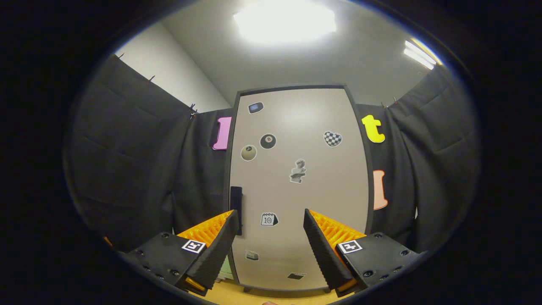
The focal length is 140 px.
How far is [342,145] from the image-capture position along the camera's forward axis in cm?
30.6

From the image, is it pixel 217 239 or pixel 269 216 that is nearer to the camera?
pixel 217 239

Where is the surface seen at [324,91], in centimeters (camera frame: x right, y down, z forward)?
(16.6, -23.1, 36.3)

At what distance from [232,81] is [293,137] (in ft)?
8.071

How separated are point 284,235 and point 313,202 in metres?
0.117

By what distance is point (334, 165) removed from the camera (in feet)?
0.978

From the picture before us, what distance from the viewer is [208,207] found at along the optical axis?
77.0 cm

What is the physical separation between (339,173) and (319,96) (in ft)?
0.865

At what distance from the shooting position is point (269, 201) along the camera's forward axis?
30.9 centimetres

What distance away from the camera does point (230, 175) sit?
0.350m

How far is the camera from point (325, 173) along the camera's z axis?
11.77 inches

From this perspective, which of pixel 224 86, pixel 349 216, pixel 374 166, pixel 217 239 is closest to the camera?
pixel 217 239

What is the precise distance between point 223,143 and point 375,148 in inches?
42.08

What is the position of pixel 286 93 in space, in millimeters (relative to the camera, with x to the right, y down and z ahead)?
(46, -225, 391)

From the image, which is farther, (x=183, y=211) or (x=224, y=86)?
(x=224, y=86)

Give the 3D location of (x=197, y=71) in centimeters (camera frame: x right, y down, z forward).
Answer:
(-130.6, -169.0, 167.1)

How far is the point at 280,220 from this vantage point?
0.952 ft

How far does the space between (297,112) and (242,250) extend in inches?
18.44

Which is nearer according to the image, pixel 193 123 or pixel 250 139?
pixel 250 139

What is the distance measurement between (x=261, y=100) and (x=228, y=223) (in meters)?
0.402

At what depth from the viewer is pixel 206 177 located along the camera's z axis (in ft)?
2.712

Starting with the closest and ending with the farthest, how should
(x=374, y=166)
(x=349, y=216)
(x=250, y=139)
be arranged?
(x=349, y=216) → (x=250, y=139) → (x=374, y=166)

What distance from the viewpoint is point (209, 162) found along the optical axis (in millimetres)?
859
